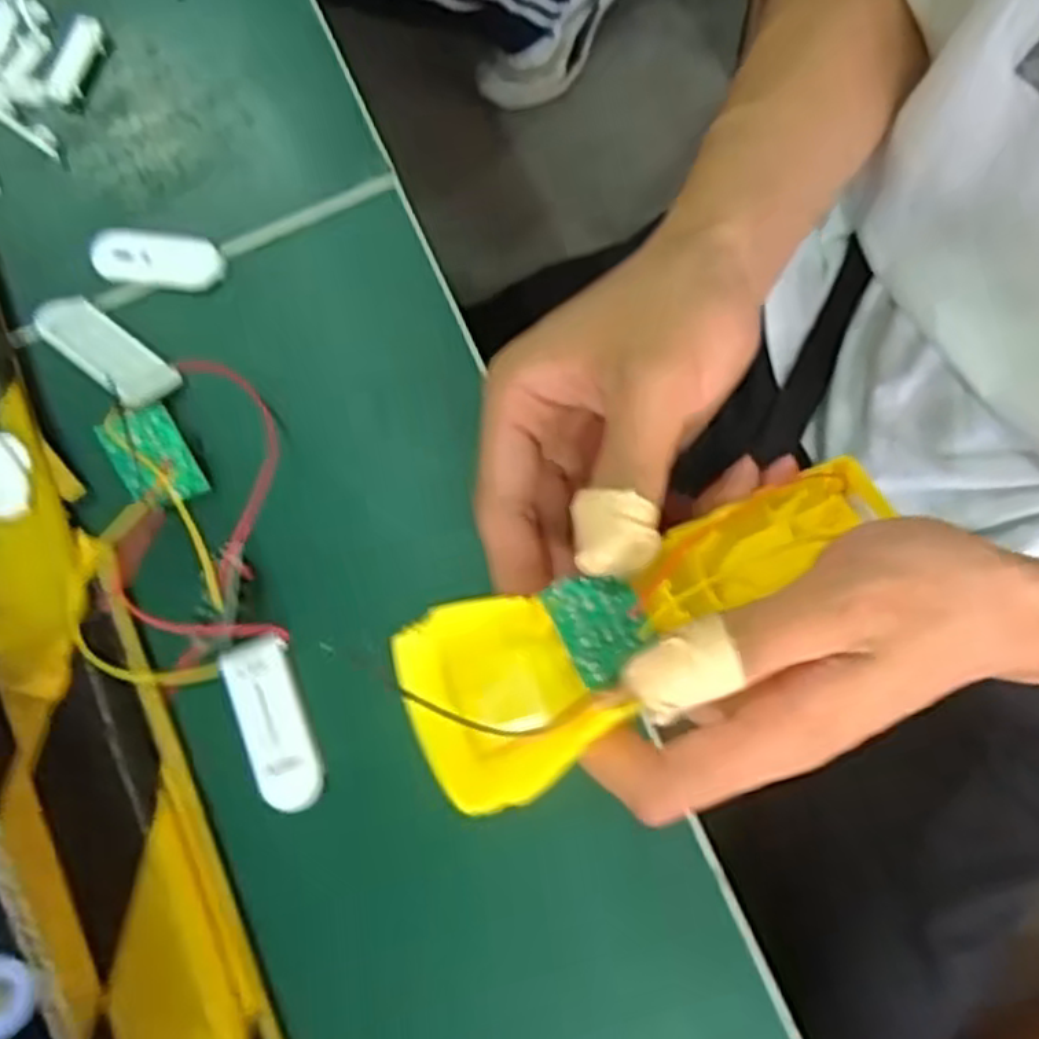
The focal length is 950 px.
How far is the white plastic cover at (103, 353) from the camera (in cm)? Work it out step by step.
Opposite edges: (40, 306), (166, 399)
Physical span ≈ 6.0 cm
Span in the image = sqrt((166 - 40)^2 + (399 - 306)^2) = 157 px
Depth = focal length * physical span / span in the image = 950 * 6.0 / 157 = 36.3 cm
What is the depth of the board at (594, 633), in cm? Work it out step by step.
Opposite edges: (557, 582), (612, 689)
Physical span ≈ 3.3 cm
Span in the image = sqrt((612 - 557)^2 + (689 - 582)^2) = 120 px
Depth = focal length * physical span / span in the image = 950 * 3.3 / 120 = 26.1 cm
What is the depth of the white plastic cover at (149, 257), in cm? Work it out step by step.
Opposite edges: (89, 255), (226, 267)
Physical span ≈ 5.5 cm
Span in the image = sqrt((226 - 89)^2 + (267 - 255)^2) = 138 px
Depth = focal length * physical span / span in the image = 950 * 5.5 / 138 = 37.9 cm
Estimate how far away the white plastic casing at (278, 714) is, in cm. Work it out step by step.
Opposite edges: (248, 640), (303, 812)
Physical span ≈ 6.4 cm
Span in the image = sqrt((303 - 248)^2 + (812 - 640)^2) = 181 px
Depth = focal length * physical span / span in the image = 950 * 6.4 / 181 = 33.6 cm
